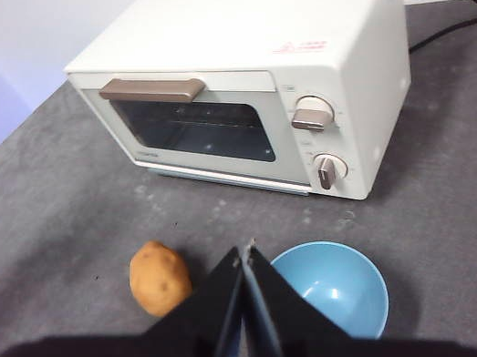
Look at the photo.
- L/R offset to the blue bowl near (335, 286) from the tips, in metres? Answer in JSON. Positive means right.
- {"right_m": 0.092}
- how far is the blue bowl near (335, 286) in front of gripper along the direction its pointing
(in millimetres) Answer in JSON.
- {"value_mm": 228}
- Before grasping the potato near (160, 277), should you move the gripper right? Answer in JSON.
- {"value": false}
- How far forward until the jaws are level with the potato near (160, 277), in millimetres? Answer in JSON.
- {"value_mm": 252}
